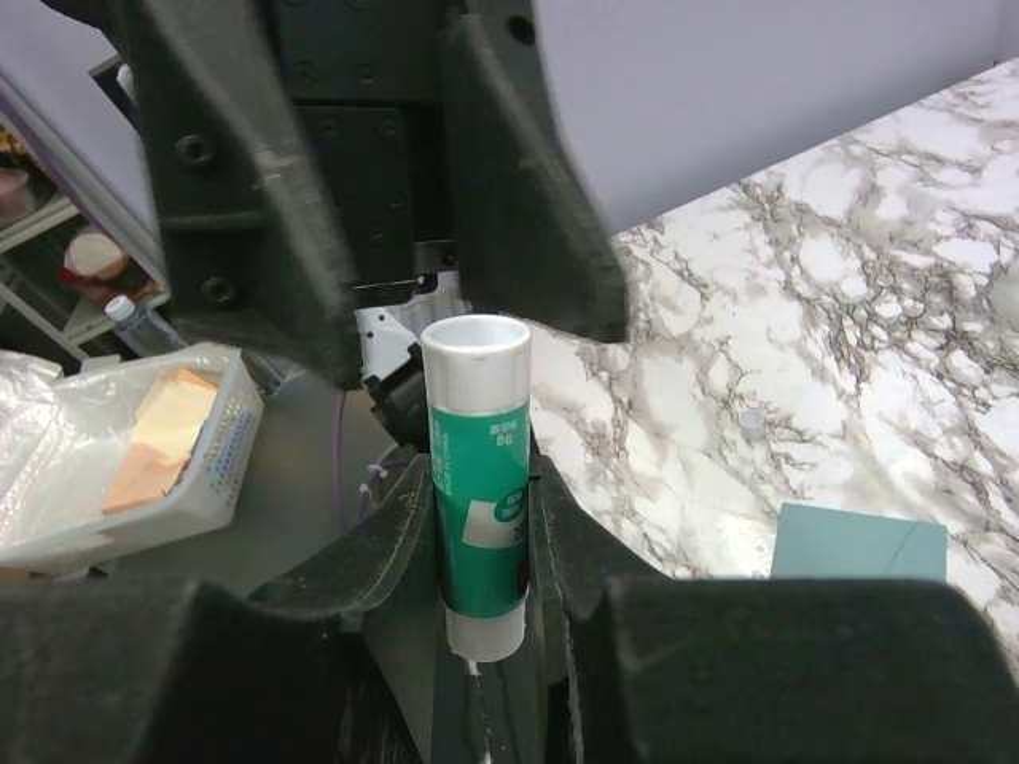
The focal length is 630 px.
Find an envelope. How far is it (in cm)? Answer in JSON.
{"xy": [819, 541], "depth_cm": 47.0}
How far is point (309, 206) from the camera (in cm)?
9.6
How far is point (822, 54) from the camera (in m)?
0.748
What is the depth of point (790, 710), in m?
0.030
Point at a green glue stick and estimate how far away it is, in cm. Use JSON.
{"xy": [475, 354], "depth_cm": 10.5}
